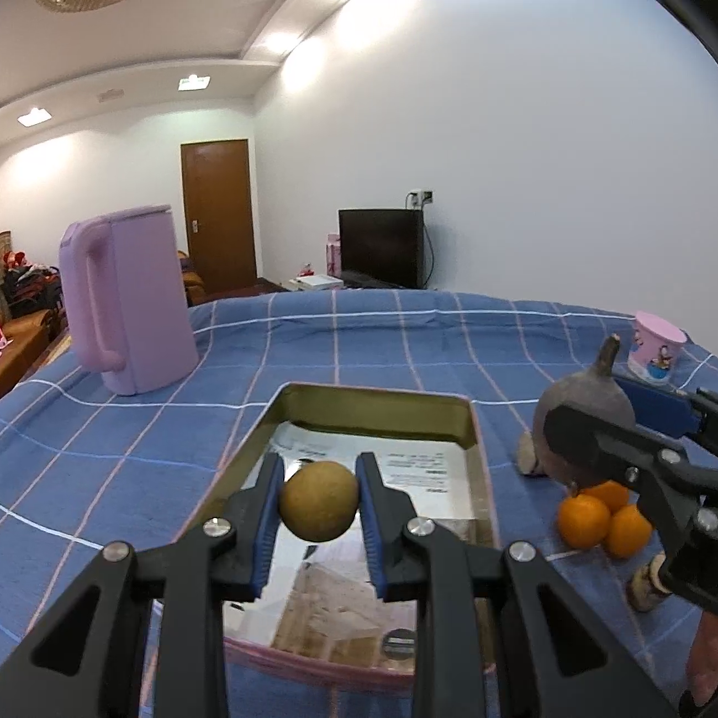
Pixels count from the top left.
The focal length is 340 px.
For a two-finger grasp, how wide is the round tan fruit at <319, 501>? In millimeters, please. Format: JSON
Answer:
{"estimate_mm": 24}
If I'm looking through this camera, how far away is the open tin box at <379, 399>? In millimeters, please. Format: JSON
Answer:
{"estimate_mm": 257}
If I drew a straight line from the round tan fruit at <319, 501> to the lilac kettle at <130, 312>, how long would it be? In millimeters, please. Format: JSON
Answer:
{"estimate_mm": 328}
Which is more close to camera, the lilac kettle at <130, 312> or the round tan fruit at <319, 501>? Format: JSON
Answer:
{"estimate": "round tan fruit"}
